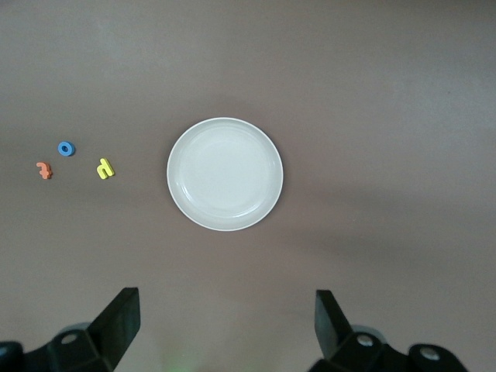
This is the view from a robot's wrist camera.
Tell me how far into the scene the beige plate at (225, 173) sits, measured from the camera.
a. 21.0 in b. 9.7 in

a.

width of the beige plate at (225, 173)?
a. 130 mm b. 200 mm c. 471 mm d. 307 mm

b.

